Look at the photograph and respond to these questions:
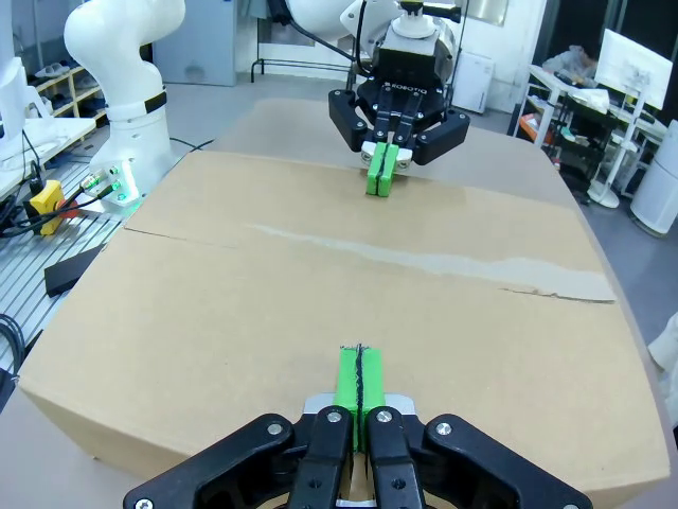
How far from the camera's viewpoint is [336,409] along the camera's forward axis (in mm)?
101

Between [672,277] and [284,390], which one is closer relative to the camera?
[284,390]

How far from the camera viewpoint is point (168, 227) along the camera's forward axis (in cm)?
23.2

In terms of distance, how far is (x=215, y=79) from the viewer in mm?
3300

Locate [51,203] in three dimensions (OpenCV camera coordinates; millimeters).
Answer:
(-533, -113, 559)

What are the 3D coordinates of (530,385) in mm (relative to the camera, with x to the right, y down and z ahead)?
(92, 58, 164)

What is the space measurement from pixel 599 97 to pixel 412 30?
267.2 cm

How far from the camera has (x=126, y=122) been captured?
0.559 meters

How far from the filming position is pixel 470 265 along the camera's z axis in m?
0.229

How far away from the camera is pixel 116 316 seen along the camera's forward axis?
171mm

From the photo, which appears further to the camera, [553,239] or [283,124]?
[283,124]

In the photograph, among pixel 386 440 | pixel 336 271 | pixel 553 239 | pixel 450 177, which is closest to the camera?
pixel 386 440

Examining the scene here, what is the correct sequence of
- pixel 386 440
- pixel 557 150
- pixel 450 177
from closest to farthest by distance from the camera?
1. pixel 386 440
2. pixel 450 177
3. pixel 557 150

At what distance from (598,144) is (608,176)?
1.215 ft

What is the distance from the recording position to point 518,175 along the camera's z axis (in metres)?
0.572

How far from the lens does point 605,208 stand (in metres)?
2.415

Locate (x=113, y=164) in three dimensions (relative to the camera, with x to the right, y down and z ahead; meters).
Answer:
(-0.415, -0.183, 0.602)

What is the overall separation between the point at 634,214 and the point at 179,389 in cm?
333.1

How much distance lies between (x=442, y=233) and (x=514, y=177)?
39.7cm

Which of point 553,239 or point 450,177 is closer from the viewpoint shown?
point 553,239

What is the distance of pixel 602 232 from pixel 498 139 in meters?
2.042

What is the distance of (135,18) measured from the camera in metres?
0.422

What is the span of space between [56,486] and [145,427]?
154mm
